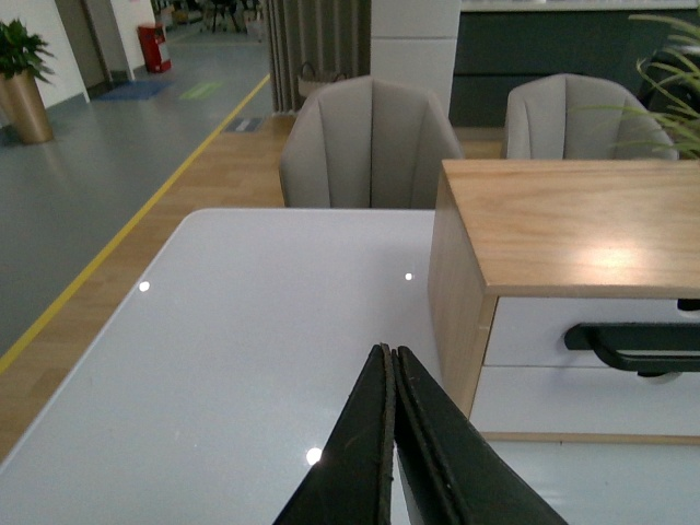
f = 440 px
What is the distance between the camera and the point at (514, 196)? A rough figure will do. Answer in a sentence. The range from the camera to the point at (514, 196) is 467 mm.
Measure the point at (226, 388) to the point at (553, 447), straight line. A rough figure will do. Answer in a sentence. The point at (553, 447) lies at a distance from the point at (226, 388) of about 377 mm.
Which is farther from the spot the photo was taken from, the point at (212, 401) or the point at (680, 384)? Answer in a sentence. Comparing how far the point at (212, 401) and the point at (680, 384) are from the camera, the farther is the point at (212, 401).
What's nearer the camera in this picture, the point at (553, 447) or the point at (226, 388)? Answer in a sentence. Of the point at (553, 447) and the point at (226, 388), the lower depth value goes to the point at (553, 447).
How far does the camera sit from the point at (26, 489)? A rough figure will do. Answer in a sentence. Relative to the camera, the point at (26, 489) sits at a depth of 431 mm.
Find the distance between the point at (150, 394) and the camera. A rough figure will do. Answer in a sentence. The distance from the camera to the point at (150, 394) is 530 mm.
